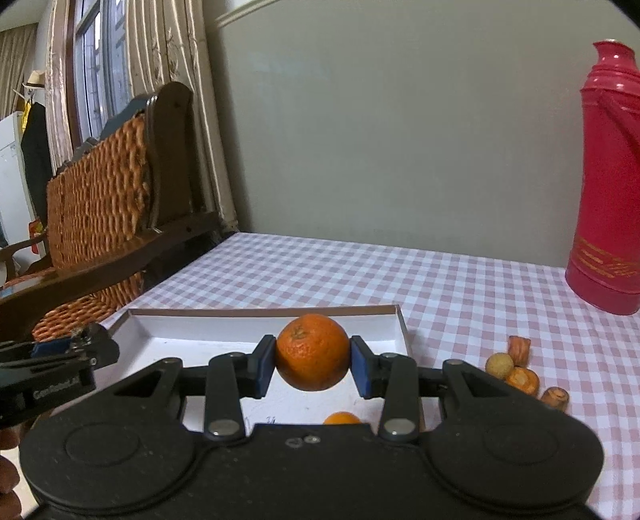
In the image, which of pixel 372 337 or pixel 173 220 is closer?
pixel 372 337

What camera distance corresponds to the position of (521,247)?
42.1cm

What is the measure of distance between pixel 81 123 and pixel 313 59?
5.808ft

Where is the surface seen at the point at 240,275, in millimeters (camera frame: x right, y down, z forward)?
(-121, 8, 496)

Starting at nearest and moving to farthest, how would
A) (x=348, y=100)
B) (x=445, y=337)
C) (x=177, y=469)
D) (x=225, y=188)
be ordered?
(x=177, y=469) < (x=445, y=337) < (x=348, y=100) < (x=225, y=188)

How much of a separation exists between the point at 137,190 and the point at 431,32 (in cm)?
67.7

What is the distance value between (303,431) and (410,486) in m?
0.026

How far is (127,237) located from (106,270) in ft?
0.675

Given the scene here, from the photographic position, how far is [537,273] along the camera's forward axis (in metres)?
0.370

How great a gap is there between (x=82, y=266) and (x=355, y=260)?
494mm

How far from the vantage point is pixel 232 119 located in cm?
62.6

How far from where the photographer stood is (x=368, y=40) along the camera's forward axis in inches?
15.84

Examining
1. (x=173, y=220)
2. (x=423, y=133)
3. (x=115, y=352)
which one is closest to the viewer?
(x=115, y=352)

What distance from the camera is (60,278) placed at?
1.212 feet

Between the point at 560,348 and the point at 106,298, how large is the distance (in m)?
1.103

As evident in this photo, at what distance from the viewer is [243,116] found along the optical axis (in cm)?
60.9

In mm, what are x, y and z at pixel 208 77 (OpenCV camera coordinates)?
(-242, -450, 560)

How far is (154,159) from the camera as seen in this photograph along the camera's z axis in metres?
0.563

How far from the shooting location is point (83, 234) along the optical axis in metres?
0.857

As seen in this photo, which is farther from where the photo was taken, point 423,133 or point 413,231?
point 413,231

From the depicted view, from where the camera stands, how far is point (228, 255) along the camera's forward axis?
578mm

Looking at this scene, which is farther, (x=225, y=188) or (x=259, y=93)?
(x=225, y=188)

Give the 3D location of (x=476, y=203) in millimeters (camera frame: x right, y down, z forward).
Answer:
(277, -113, 439)
